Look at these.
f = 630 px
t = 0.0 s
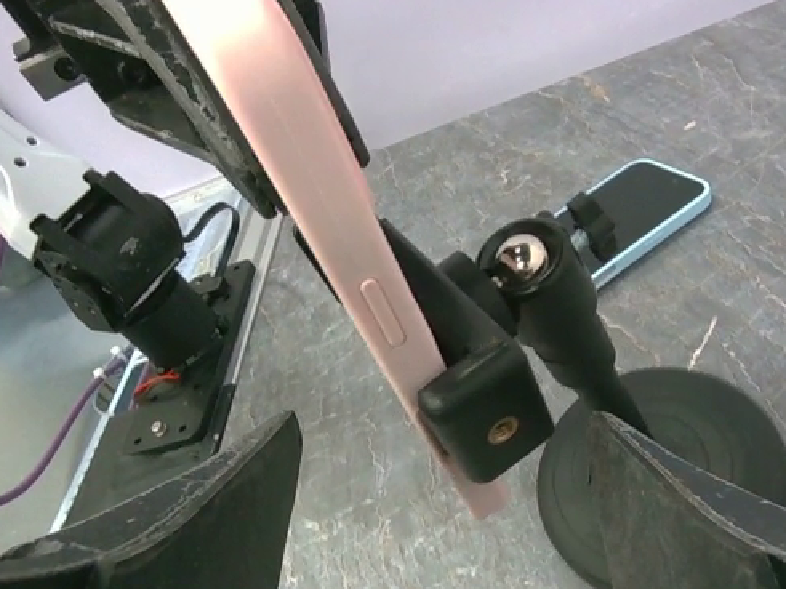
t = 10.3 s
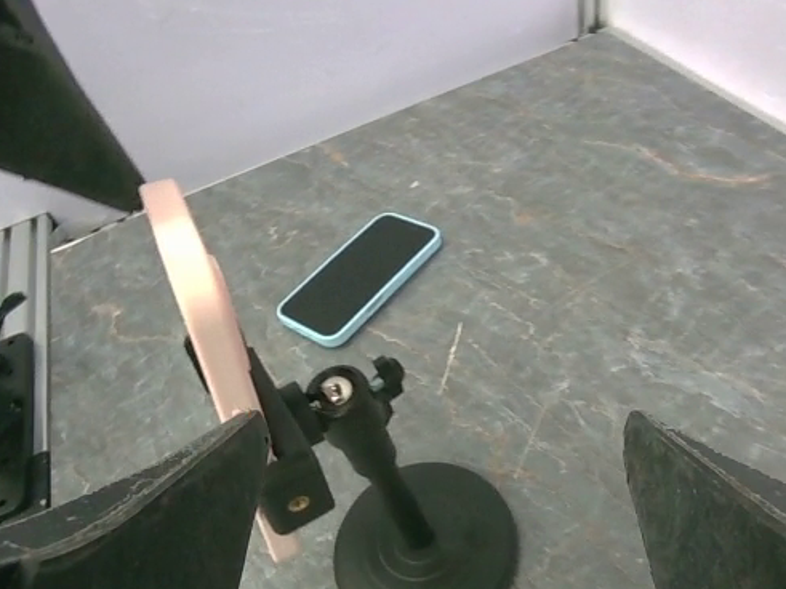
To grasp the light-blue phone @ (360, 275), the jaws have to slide left.
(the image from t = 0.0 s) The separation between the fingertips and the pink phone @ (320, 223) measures 6.7cm.
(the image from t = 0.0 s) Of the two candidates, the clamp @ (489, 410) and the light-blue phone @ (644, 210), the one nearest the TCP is the clamp.
